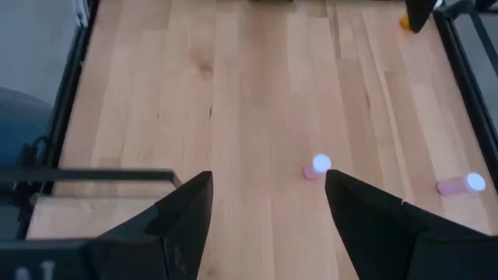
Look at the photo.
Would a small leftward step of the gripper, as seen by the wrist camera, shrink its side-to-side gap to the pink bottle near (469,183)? no
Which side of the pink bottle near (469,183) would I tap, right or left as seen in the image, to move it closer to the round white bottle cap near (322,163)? right
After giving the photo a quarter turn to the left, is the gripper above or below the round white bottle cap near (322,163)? below
